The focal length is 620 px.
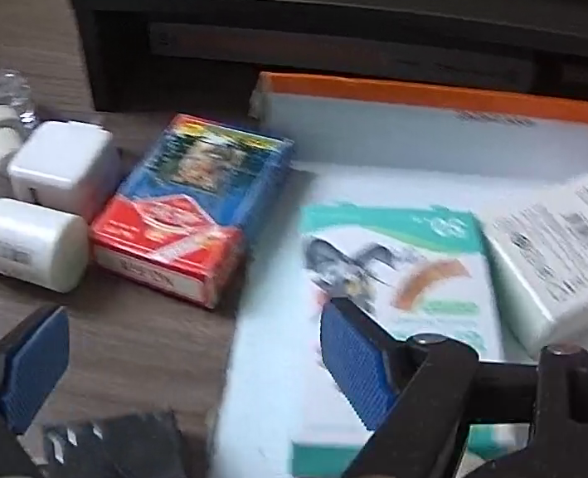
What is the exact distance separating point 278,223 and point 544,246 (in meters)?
0.116

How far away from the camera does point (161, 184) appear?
267 mm

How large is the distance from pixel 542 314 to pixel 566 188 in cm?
7.2

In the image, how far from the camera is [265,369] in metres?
0.228

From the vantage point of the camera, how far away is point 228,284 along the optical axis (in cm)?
25.4

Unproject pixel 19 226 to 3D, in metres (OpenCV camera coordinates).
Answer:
(-0.109, -0.003, 0.230)

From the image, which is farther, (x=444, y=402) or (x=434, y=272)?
(x=434, y=272)

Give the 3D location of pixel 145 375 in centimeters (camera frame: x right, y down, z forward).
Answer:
(-5.5, 5.3, 22.6)

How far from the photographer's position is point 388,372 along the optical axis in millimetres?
100

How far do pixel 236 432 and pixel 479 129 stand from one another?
0.574ft

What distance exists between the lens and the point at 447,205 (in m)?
0.287

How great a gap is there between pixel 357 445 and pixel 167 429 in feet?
0.199

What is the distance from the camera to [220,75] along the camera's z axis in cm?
35.6

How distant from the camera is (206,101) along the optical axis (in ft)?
1.112

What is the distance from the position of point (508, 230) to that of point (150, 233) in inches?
5.75

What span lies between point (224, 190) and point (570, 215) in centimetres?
15.1

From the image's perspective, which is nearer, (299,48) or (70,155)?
(70,155)

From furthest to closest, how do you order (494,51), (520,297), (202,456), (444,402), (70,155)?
1. (494,51)
2. (70,155)
3. (520,297)
4. (202,456)
5. (444,402)

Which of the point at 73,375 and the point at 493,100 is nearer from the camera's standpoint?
the point at 73,375

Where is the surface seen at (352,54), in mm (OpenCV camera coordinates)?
(36, -107, 351)

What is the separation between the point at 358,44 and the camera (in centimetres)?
34.5

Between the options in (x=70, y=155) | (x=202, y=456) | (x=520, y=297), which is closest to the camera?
(x=202, y=456)

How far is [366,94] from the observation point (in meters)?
0.275
